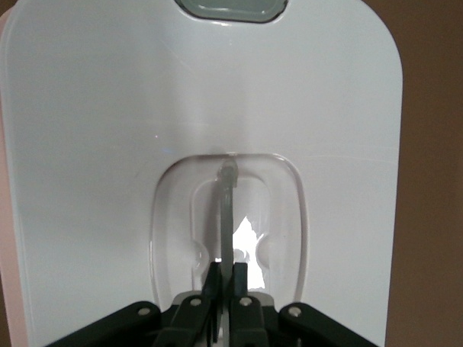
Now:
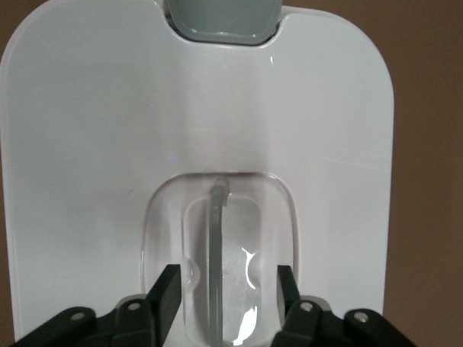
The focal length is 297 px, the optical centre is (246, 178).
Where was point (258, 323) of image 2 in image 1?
hidden
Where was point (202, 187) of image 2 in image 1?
[210, 169]
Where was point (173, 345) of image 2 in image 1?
hidden
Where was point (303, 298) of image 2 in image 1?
on the gripper
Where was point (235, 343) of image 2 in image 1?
hidden
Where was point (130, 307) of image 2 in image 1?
on the gripper
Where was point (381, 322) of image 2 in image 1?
on the gripper
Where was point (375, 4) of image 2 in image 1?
out of view
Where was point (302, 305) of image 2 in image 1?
on the gripper
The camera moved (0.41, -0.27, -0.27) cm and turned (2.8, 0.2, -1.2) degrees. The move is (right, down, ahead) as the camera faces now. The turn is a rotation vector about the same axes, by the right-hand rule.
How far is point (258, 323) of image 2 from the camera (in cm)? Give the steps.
Match in image 1: hidden, so can't triangulate
Depth by eye ≈ 19.6 cm
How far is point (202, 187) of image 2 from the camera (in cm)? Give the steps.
Match in image 1: (210, 169)
Lens distortion: small
With the camera's turn undone = (210, 169) rotated by (-2.8, -0.2, 1.2) degrees = (209, 183)
Parallax in x = 209 - 202 = 7 px, too small to triangulate
Depth by eye ≈ 17.5 cm
